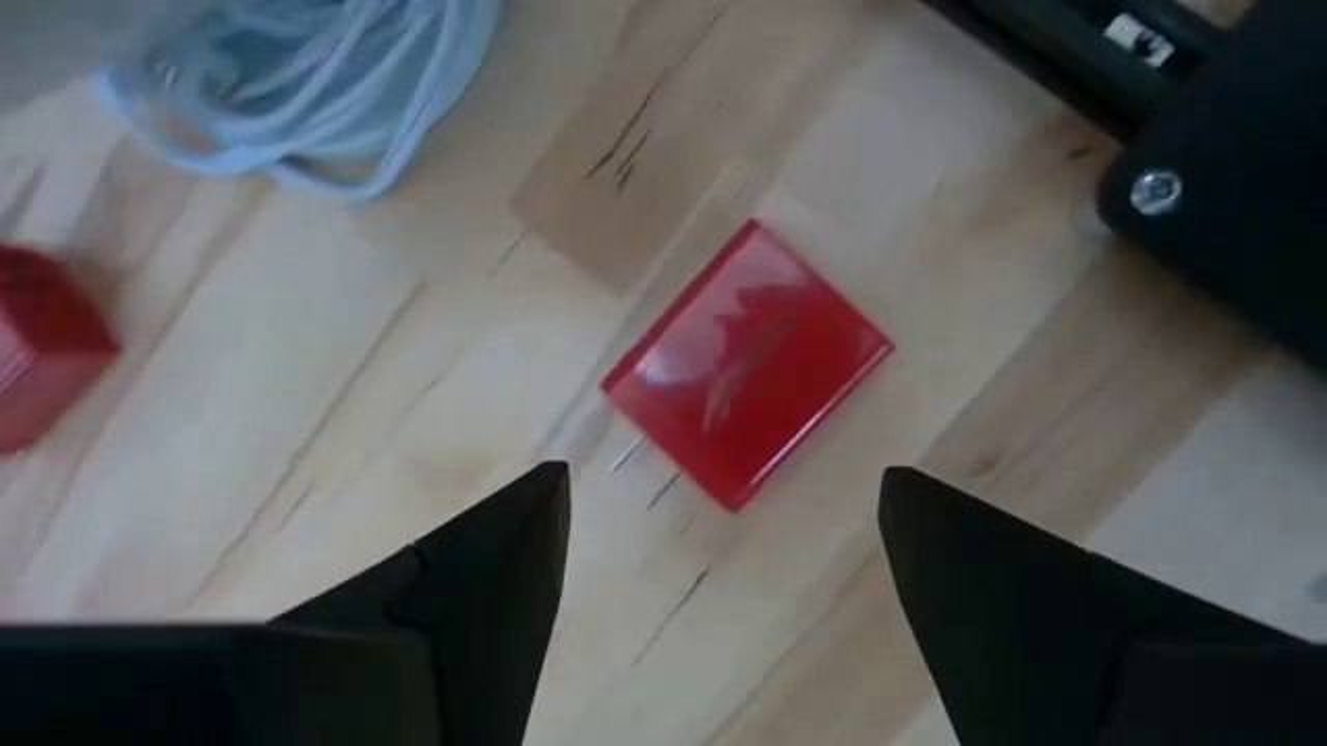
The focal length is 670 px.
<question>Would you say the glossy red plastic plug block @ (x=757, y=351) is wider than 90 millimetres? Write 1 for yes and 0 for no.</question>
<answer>0</answer>
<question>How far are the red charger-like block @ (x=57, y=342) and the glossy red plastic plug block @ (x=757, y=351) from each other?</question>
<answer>21.2 centimetres</answer>
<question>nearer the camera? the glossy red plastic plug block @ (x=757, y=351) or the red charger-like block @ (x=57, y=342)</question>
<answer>The glossy red plastic plug block</answer>
